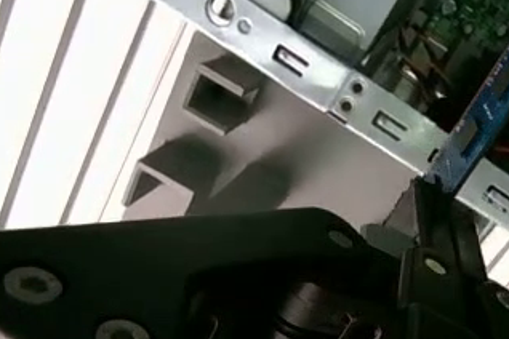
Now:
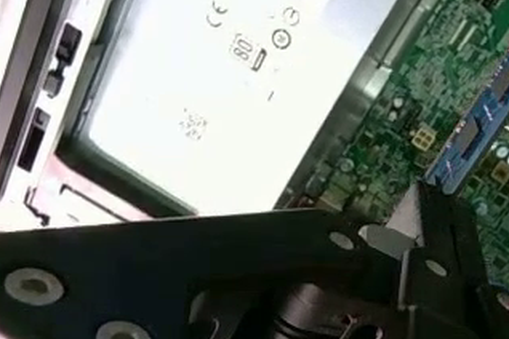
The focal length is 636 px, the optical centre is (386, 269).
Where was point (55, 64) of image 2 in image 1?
out of view
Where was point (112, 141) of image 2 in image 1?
out of view
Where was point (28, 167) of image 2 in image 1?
out of view
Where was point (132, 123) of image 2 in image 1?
out of view
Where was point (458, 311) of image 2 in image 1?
on the gripper
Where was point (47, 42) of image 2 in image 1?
out of view
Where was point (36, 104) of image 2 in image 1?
out of view
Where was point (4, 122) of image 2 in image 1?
out of view
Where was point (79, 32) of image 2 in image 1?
out of view
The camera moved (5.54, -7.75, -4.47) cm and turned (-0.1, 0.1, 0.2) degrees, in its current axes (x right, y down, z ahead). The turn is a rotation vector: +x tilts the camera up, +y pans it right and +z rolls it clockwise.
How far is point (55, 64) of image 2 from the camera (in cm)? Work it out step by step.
Match in image 1: out of view, so can't triangulate
Estimated depth ≈ 21.7 cm
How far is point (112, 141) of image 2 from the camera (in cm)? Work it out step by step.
Match in image 1: out of view, so can't triangulate
Estimated depth ≈ 23.7 cm
